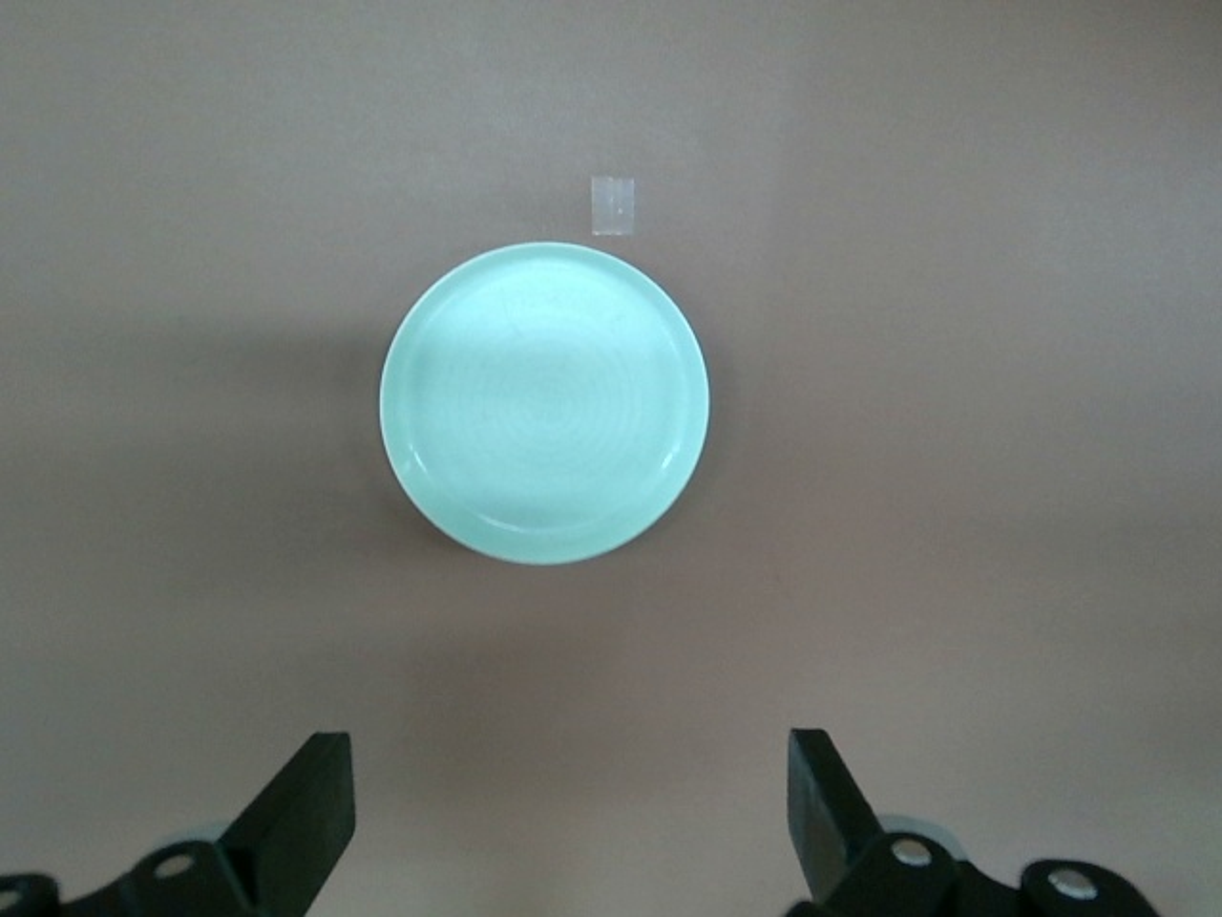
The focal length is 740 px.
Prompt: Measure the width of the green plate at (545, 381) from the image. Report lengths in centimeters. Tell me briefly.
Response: That'd be about 18.5 centimeters.

